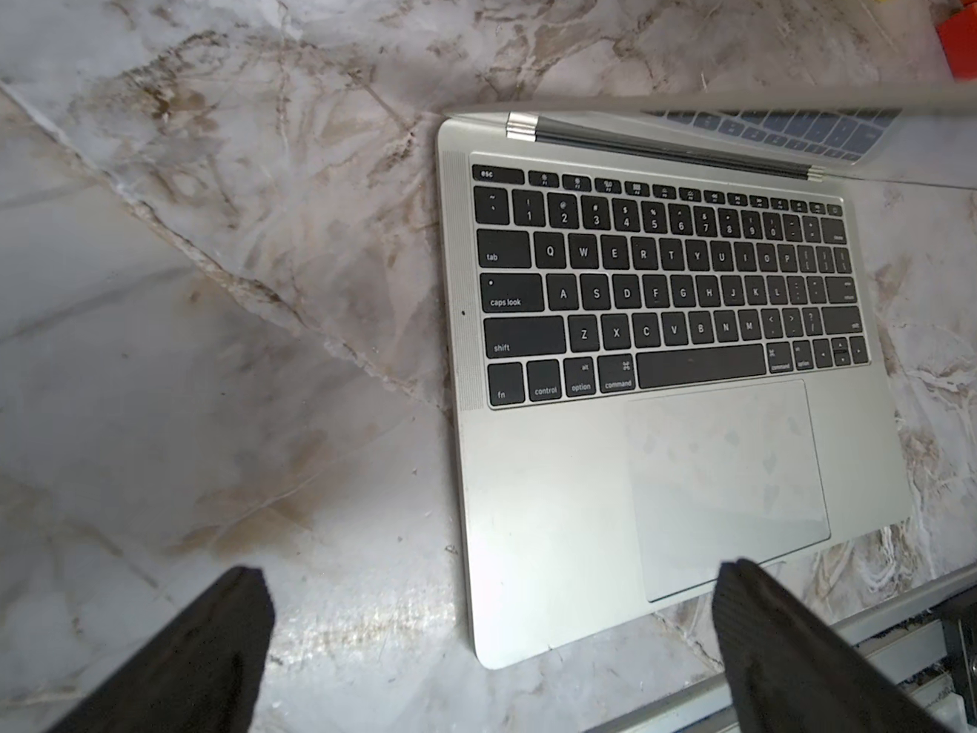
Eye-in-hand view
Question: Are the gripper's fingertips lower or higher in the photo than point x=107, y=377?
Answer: lower

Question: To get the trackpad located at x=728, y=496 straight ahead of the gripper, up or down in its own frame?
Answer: down

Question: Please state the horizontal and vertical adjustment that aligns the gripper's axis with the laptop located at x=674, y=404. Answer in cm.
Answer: 9.0 right and 6.6 down

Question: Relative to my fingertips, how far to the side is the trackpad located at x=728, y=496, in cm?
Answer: 12.0 right

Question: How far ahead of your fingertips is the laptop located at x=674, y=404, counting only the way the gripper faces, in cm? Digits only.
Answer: 14.0

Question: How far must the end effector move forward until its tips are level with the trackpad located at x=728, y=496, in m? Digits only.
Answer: 0.125

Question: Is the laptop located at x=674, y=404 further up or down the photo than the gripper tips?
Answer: up

